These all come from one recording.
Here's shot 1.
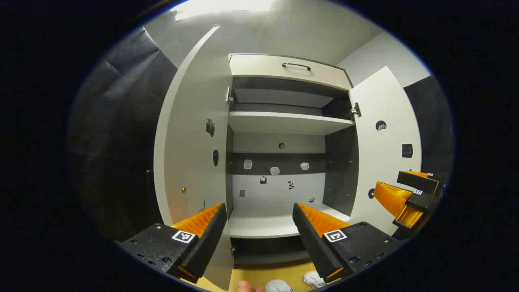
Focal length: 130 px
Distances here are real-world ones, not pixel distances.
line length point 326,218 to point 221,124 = 31.3 cm
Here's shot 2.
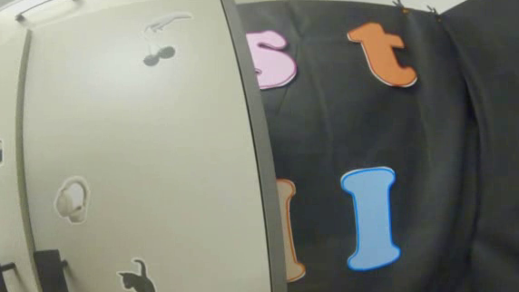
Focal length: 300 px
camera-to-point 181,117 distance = 31.9 cm
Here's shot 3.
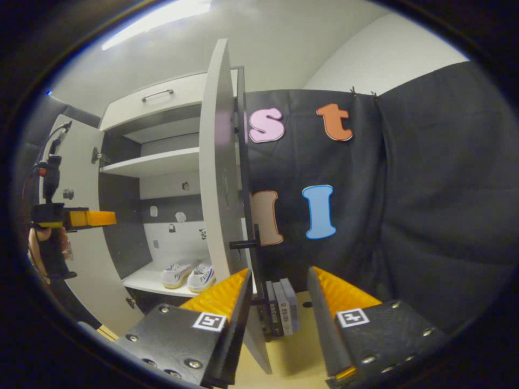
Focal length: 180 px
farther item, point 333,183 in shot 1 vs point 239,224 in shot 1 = Point 333,183 in shot 1
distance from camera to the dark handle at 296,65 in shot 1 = 41.5 cm
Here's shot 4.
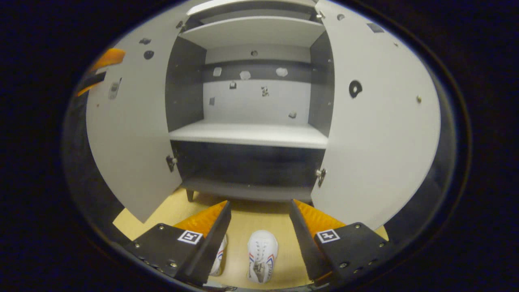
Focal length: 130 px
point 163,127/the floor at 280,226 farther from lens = The floor at 280,226
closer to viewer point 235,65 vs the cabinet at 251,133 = The cabinet at 251,133
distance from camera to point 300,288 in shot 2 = 74.4 cm
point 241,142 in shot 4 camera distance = 34.7 cm
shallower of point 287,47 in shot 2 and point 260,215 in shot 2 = Point 260,215 in shot 2
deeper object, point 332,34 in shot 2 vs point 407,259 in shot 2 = Point 332,34 in shot 2
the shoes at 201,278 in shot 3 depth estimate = 45.5 cm
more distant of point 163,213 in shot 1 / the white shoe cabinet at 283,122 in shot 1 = The white shoe cabinet at 283,122 in shot 1
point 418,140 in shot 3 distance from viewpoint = 50.0 cm
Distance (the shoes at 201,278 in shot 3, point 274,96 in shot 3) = 112.0 cm
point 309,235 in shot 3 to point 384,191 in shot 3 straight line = 49.1 cm
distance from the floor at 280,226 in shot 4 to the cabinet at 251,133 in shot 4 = 39.7 cm
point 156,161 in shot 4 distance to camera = 28.7 cm
